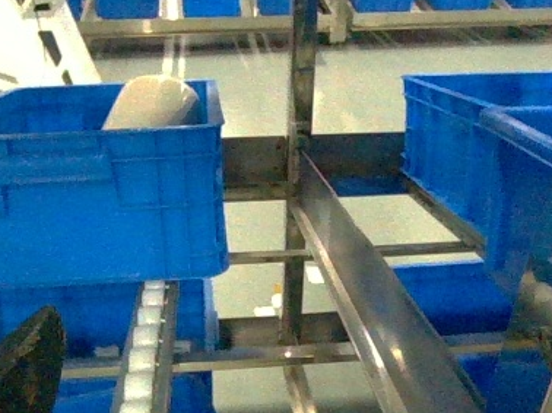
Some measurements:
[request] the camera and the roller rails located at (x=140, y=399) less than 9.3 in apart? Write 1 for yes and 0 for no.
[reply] 0
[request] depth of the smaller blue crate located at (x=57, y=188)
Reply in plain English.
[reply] Close to 22.0 in.
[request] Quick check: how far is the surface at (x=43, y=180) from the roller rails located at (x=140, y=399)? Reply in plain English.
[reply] Just about 9.0 in.
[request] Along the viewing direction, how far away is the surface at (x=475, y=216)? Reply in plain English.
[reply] It's 28.7 in away.
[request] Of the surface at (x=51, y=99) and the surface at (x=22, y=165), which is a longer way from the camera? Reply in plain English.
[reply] The surface at (x=51, y=99) is farther.
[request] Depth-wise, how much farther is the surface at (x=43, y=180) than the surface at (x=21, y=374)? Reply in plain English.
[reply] About 18.4 in.
